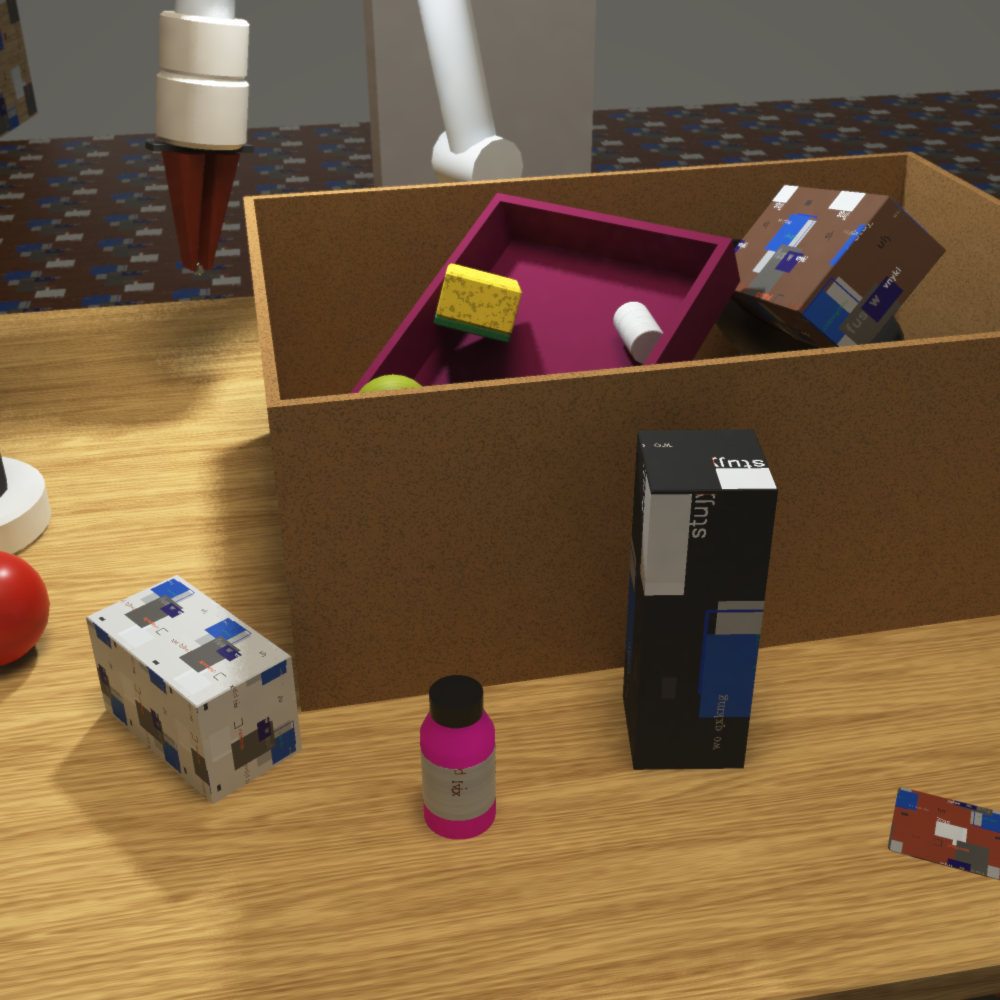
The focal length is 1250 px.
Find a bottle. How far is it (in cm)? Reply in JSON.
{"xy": [458, 760], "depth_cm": 68.5}
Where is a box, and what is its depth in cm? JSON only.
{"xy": [831, 264], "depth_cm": 85.1}
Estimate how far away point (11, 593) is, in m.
0.822
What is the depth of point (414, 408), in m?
0.719
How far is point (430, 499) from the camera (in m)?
0.752
